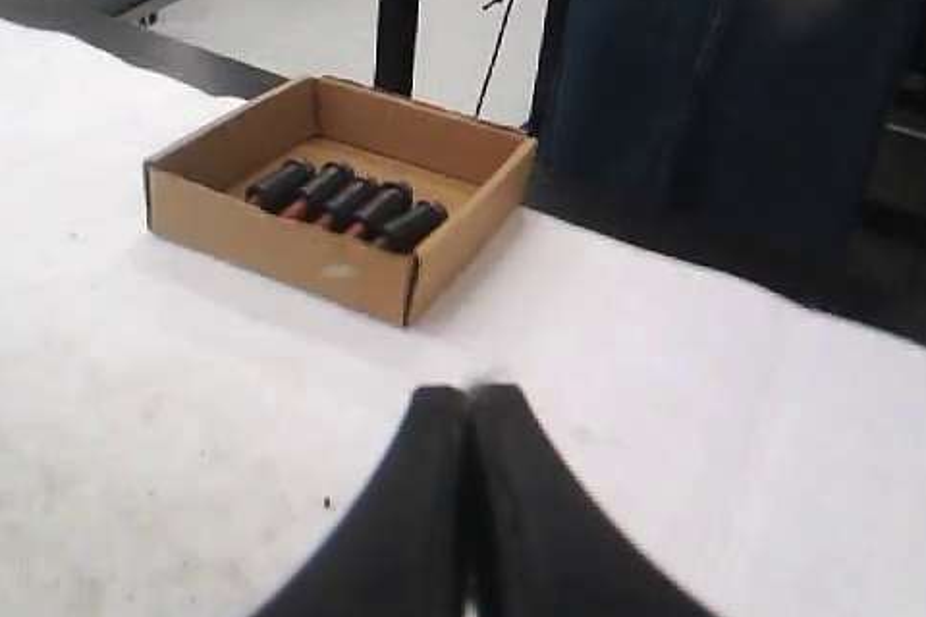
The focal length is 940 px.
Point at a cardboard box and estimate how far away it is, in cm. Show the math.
Position in the image: (298, 243)
Edge pixels: (178, 143), (490, 238)
Apparent span = sqrt((490 - 178)^2 + (238 - 143)^2) = 326 px
Actual span: about 17.0 cm
Depth = focal length * actual span / apparent span = 940 * 17.0 / 326 = 49.0 cm
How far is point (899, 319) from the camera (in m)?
0.499
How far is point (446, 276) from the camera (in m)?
0.471
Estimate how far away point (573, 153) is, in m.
1.142
